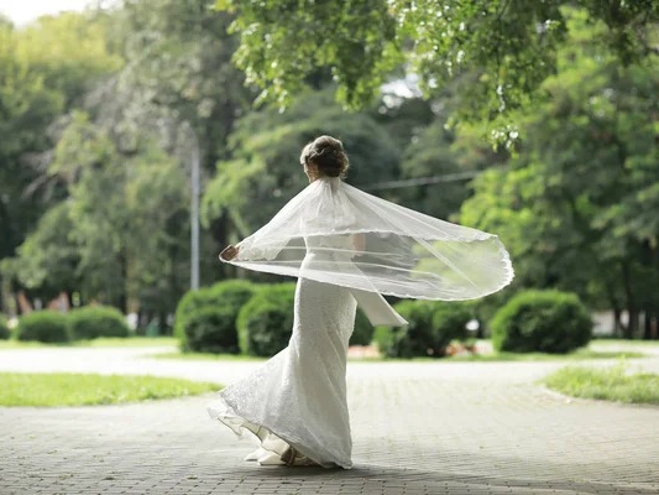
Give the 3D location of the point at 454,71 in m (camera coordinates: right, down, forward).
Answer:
(1.58, -2.23, 12.90)

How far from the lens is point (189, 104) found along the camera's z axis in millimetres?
43681

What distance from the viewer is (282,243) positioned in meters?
7.77

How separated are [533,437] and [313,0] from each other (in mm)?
6781

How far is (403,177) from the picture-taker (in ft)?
148

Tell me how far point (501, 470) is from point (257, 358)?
58.0 feet

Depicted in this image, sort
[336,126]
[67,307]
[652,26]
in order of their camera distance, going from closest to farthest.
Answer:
[652,26]
[336,126]
[67,307]

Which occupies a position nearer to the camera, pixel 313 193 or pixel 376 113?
pixel 313 193

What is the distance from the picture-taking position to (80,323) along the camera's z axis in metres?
40.0

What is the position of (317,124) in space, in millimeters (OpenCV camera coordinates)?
(-492, -4905, 40792)

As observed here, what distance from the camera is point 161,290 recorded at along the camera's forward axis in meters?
53.8

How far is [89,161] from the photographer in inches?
1755

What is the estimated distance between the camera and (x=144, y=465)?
7.70 metres

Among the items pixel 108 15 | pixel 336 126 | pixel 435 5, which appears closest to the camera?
pixel 435 5

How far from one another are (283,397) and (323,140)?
1.98 m

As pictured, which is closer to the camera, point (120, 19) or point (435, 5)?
point (435, 5)

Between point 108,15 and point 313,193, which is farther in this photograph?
point 108,15

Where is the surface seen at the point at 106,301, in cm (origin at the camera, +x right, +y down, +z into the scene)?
(-1225, 296, 5649)

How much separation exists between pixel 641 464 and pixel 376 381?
31.1 feet

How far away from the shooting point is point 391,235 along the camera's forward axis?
7986 mm

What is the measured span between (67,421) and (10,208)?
4770 cm

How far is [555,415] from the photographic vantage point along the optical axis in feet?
38.3

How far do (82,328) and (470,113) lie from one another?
92.5ft
